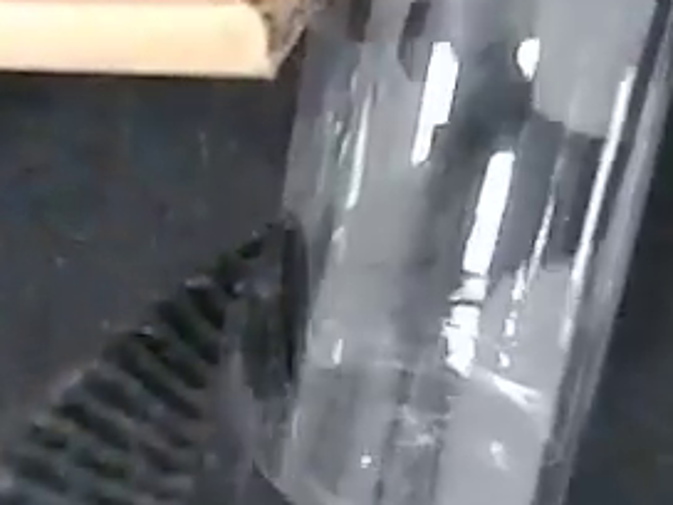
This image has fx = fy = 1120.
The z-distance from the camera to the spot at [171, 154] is 15.7cm.
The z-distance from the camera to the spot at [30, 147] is 15.8cm.
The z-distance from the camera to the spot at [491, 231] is 11.5cm.
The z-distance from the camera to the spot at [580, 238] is 11.8cm.
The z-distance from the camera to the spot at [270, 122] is 15.3cm.
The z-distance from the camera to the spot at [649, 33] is 11.1cm.
